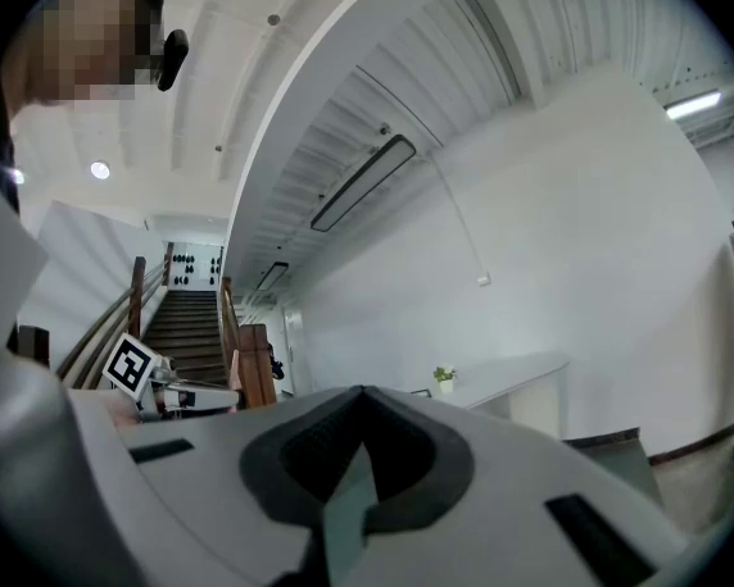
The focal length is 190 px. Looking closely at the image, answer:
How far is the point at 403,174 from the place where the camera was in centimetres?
178.6

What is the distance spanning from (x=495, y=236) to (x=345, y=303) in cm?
177.8

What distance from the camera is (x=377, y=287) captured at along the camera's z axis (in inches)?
80.07

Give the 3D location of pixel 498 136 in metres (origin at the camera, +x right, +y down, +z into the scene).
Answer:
(1.056, -1.254, 1.104)

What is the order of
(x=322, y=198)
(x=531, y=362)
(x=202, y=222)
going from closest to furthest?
(x=531, y=362) → (x=322, y=198) → (x=202, y=222)

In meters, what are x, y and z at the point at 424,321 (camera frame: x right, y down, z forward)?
(0.496, 0.241, 1.638)

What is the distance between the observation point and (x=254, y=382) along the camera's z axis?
925mm

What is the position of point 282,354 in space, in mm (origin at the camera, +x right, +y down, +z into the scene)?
(-1836, 1342, 3954)

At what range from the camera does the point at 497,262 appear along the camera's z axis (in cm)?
120.5

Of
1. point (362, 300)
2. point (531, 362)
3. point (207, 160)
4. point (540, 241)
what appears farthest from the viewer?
point (207, 160)

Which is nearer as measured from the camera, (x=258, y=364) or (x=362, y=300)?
(x=258, y=364)

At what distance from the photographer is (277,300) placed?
4203 millimetres

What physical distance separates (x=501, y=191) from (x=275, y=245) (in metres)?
2.695

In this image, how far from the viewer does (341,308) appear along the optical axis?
8.119 feet

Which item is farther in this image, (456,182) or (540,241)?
(456,182)

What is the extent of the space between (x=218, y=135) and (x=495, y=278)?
496.2 centimetres

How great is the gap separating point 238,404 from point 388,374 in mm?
1839

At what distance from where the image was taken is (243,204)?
139.2 cm

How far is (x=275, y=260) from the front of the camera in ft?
9.733

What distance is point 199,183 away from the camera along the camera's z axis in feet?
10.868

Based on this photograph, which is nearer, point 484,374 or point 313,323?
point 484,374

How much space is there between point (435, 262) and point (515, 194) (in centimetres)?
80.6

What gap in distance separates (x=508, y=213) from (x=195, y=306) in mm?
6149
